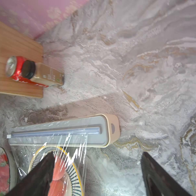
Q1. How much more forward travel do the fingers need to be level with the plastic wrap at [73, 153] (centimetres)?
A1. 13.5

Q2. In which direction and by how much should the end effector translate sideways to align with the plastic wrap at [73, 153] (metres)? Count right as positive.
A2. -0.063

